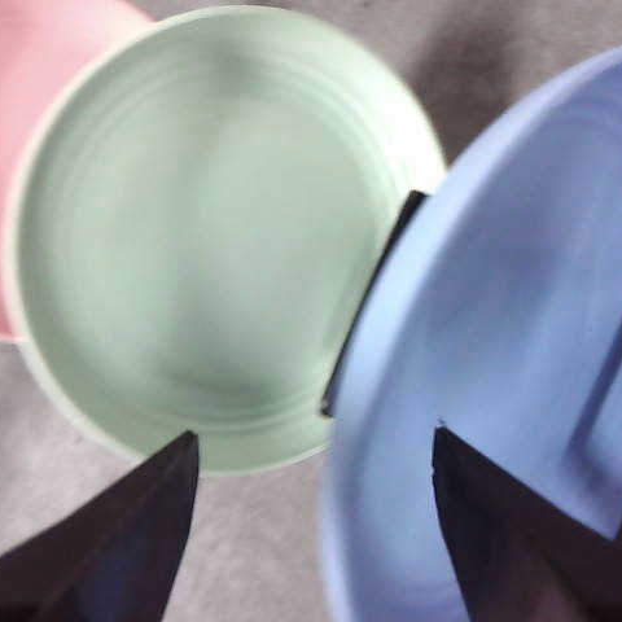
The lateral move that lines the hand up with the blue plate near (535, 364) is 8 centimetres right.
